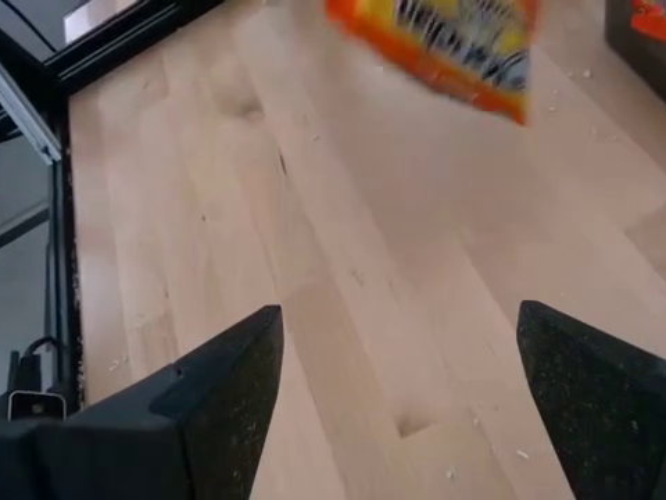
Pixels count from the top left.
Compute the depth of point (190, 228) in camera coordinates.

42.1 centimetres

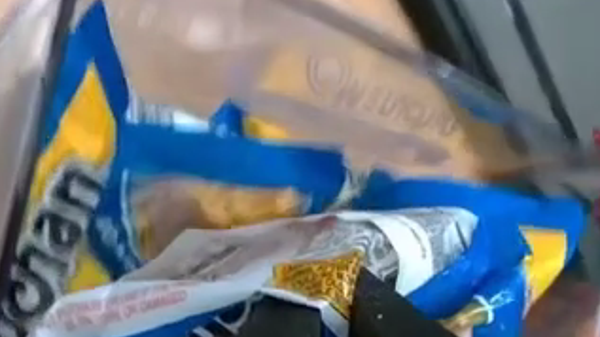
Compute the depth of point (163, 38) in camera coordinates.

21.8 centimetres

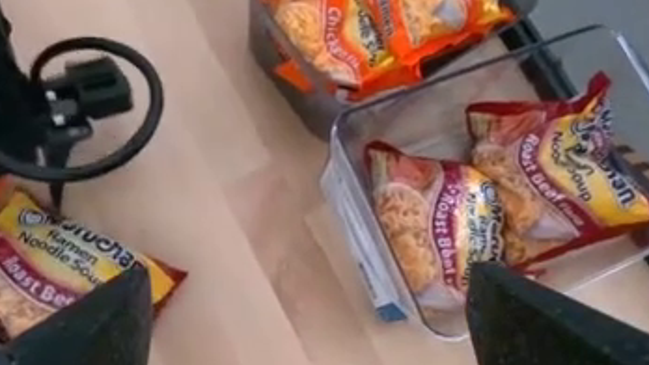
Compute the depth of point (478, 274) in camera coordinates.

10.7 centimetres

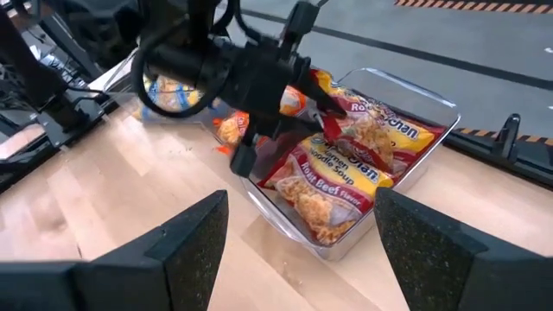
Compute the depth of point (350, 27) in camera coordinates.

208.4 centimetres

